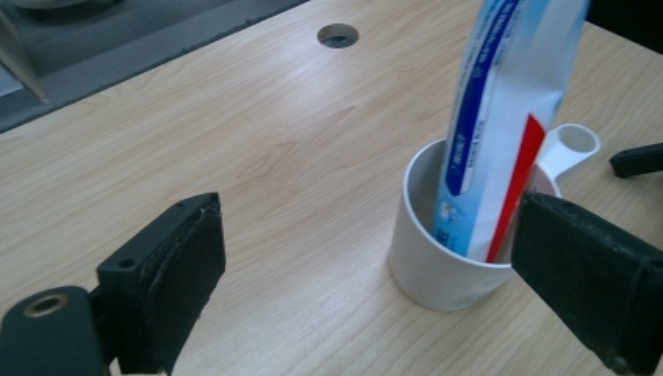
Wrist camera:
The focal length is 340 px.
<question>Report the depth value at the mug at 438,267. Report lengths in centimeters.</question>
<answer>approx. 16.8 cm</answer>
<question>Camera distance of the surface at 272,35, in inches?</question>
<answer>approx. 15.9 in</answer>
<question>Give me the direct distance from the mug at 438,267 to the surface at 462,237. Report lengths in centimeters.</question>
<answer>approx. 2.5 cm</answer>
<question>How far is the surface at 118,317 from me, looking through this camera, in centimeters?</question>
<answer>approx. 6.1 cm</answer>
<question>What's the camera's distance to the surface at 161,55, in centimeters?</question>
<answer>approx. 136.1 cm</answer>
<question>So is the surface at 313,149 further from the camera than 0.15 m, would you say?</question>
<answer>yep</answer>
